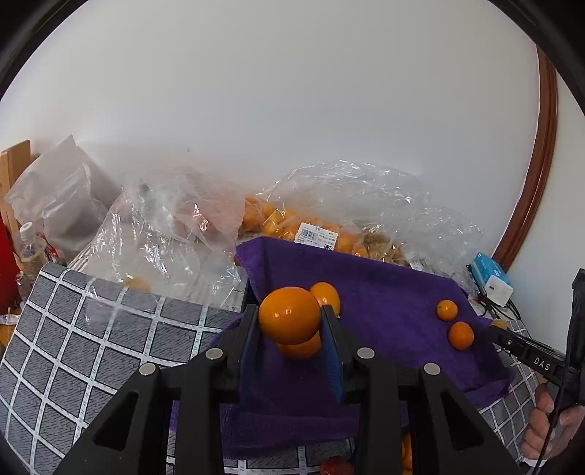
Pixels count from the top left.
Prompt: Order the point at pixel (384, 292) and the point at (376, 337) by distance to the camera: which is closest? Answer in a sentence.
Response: The point at pixel (384, 292) and the point at (376, 337) differ in depth, and the closer of them is the point at (376, 337).

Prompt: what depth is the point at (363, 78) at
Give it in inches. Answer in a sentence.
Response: Relative to the camera, the point at (363, 78) sits at a depth of 11.3 in.

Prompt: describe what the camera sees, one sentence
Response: A black gripper holds an orange fruit over a purple container, with more fruit and clear plastic bags around it on a checked cloth.

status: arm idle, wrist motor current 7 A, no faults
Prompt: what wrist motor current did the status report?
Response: 7 A

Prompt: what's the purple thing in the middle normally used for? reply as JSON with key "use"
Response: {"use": "holding and sorting items"}

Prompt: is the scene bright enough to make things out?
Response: Yes, it's well lit and the main objects are easy to see.

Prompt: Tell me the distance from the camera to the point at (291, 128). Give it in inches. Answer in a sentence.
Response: As far as I can tell, the point at (291, 128) is 13.3 in from the camera.

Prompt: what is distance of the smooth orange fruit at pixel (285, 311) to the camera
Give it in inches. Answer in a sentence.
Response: The smooth orange fruit at pixel (285, 311) lies at roughly 4.0 in from the camera.

